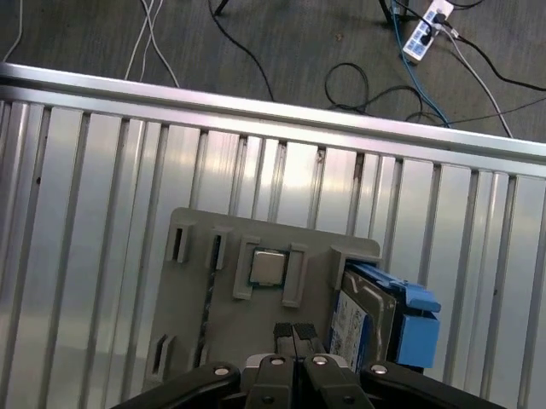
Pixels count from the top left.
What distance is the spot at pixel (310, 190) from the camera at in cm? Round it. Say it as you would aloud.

thirty-four centimetres

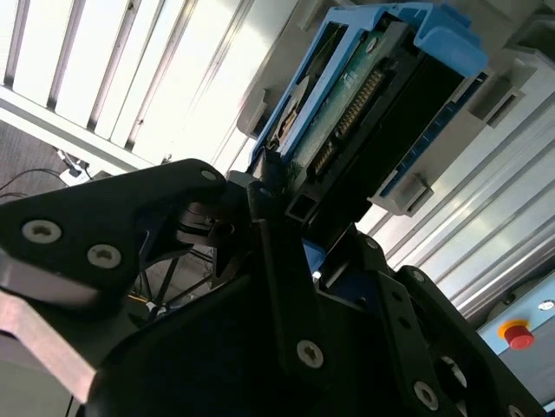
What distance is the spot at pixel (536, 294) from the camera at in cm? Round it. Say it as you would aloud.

forty centimetres

